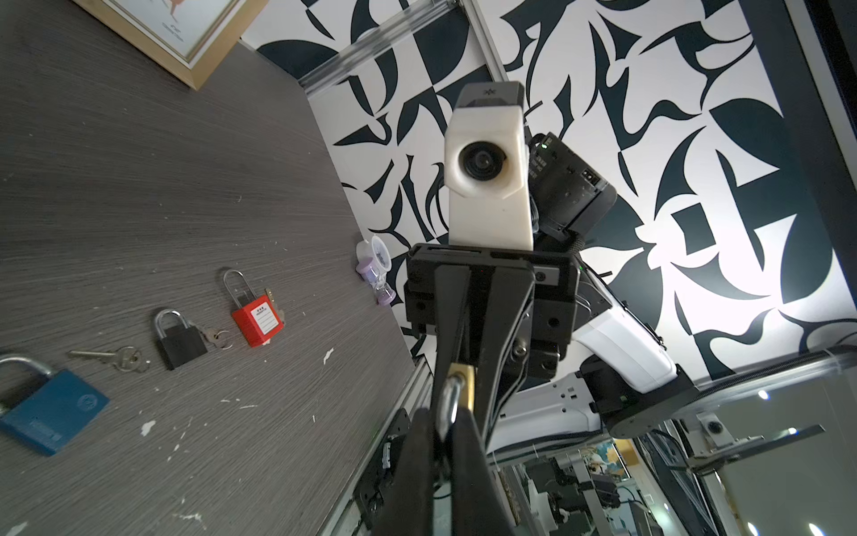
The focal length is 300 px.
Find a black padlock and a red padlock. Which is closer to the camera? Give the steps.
Black padlock: at (183, 345), depth ≈ 27.5 cm
Red padlock: at (260, 324), depth ≈ 34.9 cm
Depths: 27.5 < 34.9
Closer: black padlock
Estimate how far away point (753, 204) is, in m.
0.635
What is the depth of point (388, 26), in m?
0.723
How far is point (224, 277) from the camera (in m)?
0.344
